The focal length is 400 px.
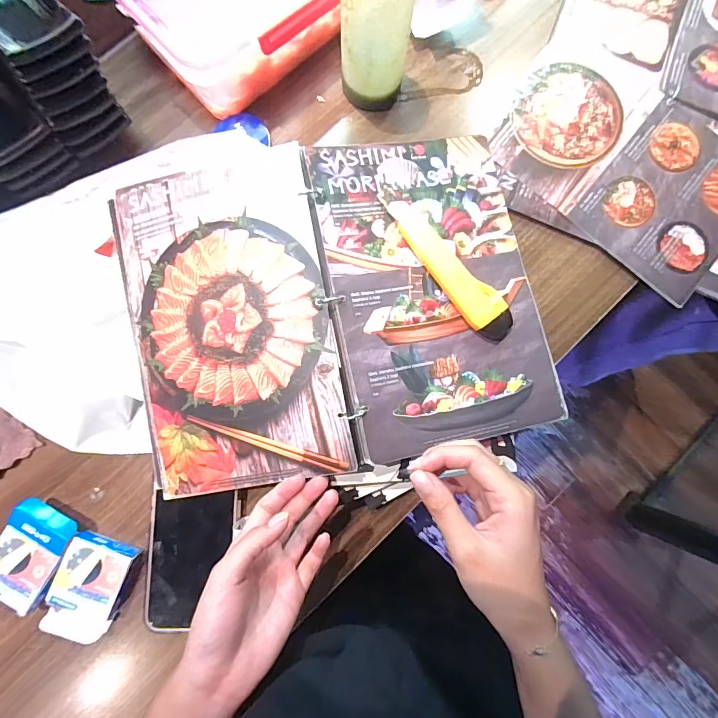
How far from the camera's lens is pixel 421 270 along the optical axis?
38.0cm

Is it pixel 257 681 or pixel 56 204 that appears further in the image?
pixel 56 204

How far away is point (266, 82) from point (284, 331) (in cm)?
29.3

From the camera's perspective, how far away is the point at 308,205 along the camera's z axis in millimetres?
362

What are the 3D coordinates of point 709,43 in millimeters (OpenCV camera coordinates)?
(410, -370, 469)

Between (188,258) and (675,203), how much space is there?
51.5 cm

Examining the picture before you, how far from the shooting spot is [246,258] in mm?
361

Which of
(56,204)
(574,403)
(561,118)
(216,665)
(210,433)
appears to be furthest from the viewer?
(574,403)

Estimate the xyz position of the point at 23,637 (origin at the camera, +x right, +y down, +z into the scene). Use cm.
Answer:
(-31.1, 25.8, 37.0)

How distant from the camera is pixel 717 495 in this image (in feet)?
4.40

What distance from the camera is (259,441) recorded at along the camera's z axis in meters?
0.35

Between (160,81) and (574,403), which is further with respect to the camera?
(574,403)

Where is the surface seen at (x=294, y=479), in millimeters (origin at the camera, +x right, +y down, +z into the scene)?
(-56, 104, 345)

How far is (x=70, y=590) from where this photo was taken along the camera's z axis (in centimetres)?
36.0

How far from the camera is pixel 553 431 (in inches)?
50.19

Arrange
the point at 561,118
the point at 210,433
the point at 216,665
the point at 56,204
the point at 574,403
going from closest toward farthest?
the point at 216,665 → the point at 210,433 → the point at 56,204 → the point at 561,118 → the point at 574,403

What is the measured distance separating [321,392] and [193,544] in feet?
0.65

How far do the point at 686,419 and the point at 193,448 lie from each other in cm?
156.6

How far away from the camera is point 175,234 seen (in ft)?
1.24

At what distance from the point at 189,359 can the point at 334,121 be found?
31.0 centimetres

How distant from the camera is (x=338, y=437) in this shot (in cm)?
33.6

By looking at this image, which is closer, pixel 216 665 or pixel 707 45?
pixel 216 665

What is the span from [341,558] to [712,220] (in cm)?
53.3
